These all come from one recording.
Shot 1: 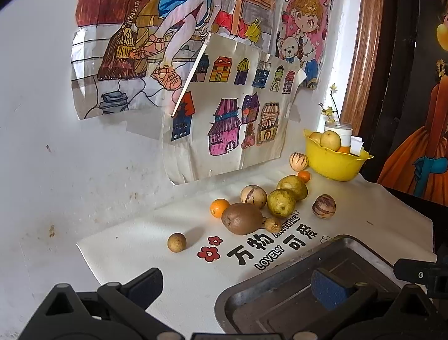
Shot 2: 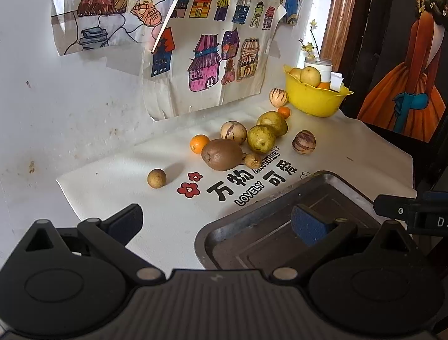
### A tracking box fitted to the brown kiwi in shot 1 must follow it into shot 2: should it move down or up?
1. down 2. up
2

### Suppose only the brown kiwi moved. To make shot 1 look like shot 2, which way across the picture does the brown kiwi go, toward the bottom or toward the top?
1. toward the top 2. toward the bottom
1

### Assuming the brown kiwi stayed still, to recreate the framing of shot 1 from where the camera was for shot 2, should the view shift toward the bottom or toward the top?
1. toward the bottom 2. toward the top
2

